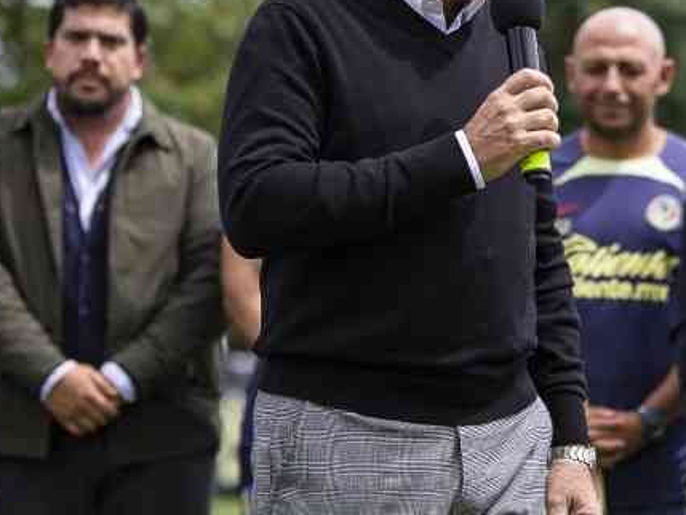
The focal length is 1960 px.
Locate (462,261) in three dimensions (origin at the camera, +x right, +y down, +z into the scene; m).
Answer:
(0.21, 0.01, 3.42)

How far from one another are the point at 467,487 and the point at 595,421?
8.25ft

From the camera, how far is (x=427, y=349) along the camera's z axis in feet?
11.1

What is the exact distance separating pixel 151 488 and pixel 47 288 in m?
0.64

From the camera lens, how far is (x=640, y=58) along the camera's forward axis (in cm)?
614

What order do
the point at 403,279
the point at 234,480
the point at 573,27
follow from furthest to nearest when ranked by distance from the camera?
the point at 573,27, the point at 234,480, the point at 403,279

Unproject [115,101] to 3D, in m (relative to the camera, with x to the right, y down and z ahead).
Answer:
(-0.66, -0.46, 5.81)

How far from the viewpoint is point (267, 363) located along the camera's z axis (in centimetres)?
349

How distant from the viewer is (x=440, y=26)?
3496 millimetres

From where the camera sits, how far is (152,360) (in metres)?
5.52

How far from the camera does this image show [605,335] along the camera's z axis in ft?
19.8

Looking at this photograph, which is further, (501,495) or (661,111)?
(661,111)

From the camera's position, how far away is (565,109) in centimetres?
2600

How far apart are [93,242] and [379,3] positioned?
7.87 ft

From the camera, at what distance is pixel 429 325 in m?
3.40

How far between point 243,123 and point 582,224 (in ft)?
9.37

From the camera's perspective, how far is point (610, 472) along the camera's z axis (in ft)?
19.6

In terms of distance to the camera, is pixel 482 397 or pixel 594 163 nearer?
pixel 482 397

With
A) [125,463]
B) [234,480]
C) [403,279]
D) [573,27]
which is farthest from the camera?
[573,27]

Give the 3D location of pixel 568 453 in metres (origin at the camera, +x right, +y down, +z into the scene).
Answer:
(0.43, 0.37, 3.72)

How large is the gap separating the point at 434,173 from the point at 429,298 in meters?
0.27

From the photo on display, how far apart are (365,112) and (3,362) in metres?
2.43

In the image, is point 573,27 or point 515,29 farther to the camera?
point 573,27
